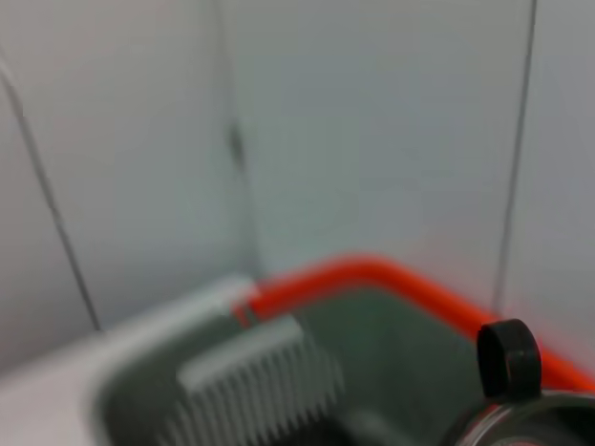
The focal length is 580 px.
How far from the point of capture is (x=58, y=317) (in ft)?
2.498

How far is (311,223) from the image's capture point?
65.7 cm

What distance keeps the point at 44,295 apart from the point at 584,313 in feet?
2.040

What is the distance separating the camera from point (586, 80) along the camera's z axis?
0.318 m

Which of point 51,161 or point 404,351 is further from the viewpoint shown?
point 51,161

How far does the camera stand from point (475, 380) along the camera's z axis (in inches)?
17.61

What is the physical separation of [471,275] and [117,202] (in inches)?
17.79

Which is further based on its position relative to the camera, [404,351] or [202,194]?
[202,194]

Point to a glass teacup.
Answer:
(524, 414)

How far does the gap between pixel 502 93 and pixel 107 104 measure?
45.3cm

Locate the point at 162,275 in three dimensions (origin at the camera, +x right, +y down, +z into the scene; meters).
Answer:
(-0.185, 0.072, 0.801)

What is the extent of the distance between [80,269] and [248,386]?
35.4 centimetres

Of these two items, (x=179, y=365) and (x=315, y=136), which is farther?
(x=315, y=136)

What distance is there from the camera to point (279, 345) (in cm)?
49.0

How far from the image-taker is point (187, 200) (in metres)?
0.753

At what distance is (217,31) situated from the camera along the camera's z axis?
2.185ft

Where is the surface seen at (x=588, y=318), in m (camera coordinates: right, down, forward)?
(0.184, 0.060, 0.367)

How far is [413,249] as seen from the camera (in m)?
0.507
